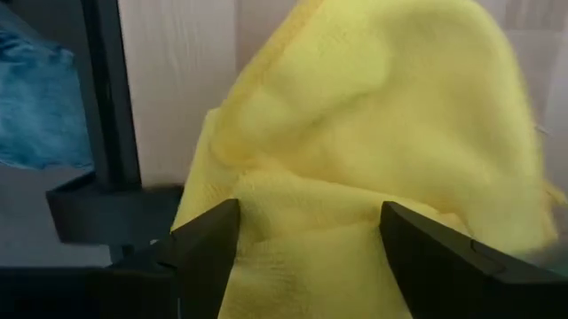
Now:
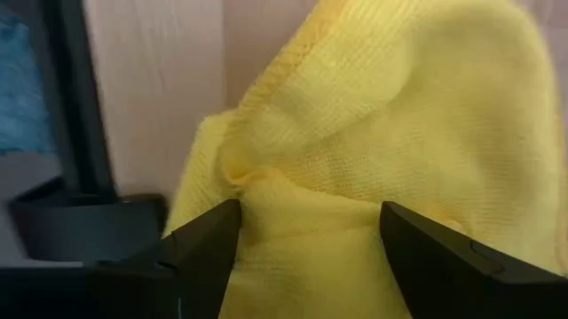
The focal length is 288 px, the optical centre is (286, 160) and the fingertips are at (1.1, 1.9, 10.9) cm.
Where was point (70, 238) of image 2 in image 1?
[99, 225]
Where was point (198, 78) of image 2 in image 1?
[214, 81]
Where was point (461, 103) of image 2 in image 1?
[440, 93]
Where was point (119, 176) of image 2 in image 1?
[143, 170]
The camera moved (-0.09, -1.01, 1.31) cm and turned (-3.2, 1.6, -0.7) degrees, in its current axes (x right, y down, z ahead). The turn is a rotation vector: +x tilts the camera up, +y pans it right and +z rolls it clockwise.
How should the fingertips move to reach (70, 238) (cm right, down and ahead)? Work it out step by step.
Match in image 1: (99, 225)
Lens distortion: small
Corrected for the turn = (99, 225) rotated by (3.2, -1.6, 0.7) degrees = (89, 207)
Shift in y = 207 − 238 = -31 px
Pixels from centre = 207 − 160 = 47 px
Depth = (focal length × move down − pixels from centre × move ahead) ÷ shift = (288 × (-1.01) − 47 × 1.31) ÷ (-31) = (-290.88 − 61.57) ÷ (-31) = -352.45 ÷ (-31) = 11.4 cm
Right of the camera ≈ -8.7 cm
Down from the camera ≈ 3.2 cm
From the fingertips = (right, down, depth) − fingertips = (-8.7, 3.2, 11.4) − (1.1, 1.9, 10.9) = (-9.8, 1.3, 0.5) cm
Would the fingertips close on that exact spot? no
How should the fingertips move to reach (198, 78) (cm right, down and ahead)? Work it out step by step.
Match in image 1: (214, 81)
Lens distortion: small
Corrected for the turn = (214, 81) rotated by (3.2, -1.6, 0.7) degrees = (205, 62)
Shift in y = 62 − 78 = -16 px
Pixels from centre = 62 − 160 = -98 px
Depth = (focal length × move down − pixels from centre × move ahead) ÷ shift = (288 × (-1.01) − (-98) × 1.31) ÷ (-16) = (-290.88 − (-128.38)) ÷ (-16) = -162.5 ÷ (-16) = 10.2 cm
Right of the camera = (x − centre x) × depth ÷ focal length = (198 − 286) × 10.2 ÷ 288 = -3.1 cm
Down from the camera = (y − centre y) × depth ÷ focal length = (78 − 160) × 10.2 ÷ 288 = -2.9 cm
From the fingertips = (right, down, depth) − fingertips = (-3.1, -2.9, 10.2) − (1.1, 1.9, 10.9) = (-4.2, -4.8, -0.7) cm
Would the fingertips close on that exact spot? no
